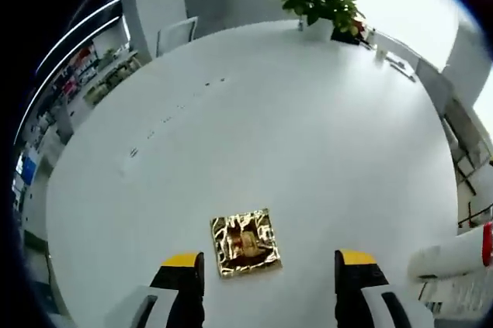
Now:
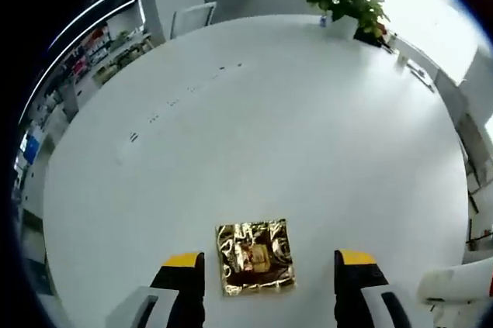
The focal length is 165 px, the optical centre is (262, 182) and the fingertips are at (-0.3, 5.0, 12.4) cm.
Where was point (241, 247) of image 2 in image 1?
[232, 235]
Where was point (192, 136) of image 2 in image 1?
[187, 147]
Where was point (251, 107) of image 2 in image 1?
[237, 116]
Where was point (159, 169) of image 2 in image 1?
[159, 178]
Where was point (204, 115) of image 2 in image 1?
[196, 127]
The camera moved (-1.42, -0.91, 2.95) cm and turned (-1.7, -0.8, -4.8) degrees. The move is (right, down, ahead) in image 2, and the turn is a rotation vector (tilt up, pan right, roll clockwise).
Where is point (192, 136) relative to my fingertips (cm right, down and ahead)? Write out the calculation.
In image 1: (187, 147)
Lens distortion: small
Without the rotation = (187, 147) rotated by (1.7, 0.8, 4.8) degrees = (193, 136)
Shift in x = 193 − 192 = 1 px, too small to triangulate
Depth by eye ≈ 18.0 cm
Right of the camera ≈ -8.4 cm
Down from the camera ≈ -5.6 cm
Offset = (right, down, depth) − fingertips = (-8.4, -5.6, 18.0) − (-0.3, 5.0, 12.4) = (-8.1, -10.6, 5.6) cm
Between the fingers? no
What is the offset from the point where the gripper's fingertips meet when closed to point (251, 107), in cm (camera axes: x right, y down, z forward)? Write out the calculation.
In image 1: (237, 116)
Lens distortion: small
Without the rotation = (237, 116) rotated by (1.7, 0.8, 4.8) degrees = (245, 109)
Shift in x = 245 − 251 = -6 px, too small to triangulate
Depth by eye ≈ 19.9 cm
Right of the camera ≈ -1.5 cm
Down from the camera ≈ -9.8 cm
Offset = (right, down, depth) − fingertips = (-1.5, -9.8, 19.9) − (-0.3, 5.0, 12.4) = (-1.2, -14.8, 7.5) cm
Between the fingers? no
